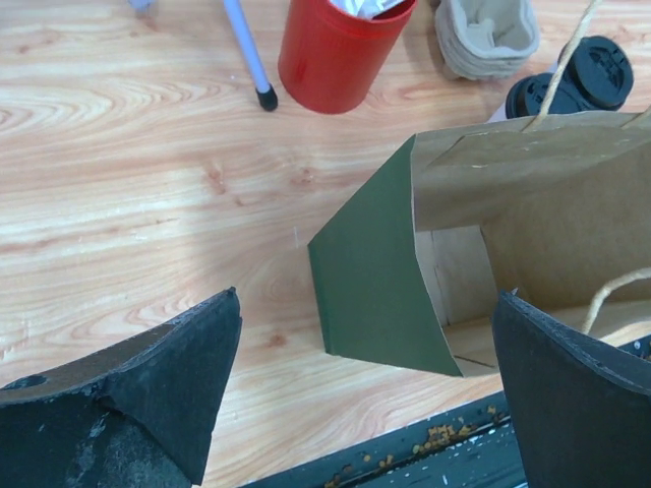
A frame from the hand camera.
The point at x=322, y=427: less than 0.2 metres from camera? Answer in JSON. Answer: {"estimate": false}
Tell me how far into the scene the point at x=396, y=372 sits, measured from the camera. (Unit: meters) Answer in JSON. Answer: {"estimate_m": 0.445}
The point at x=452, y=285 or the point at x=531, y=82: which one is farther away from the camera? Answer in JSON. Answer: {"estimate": "point at x=452, y=285"}
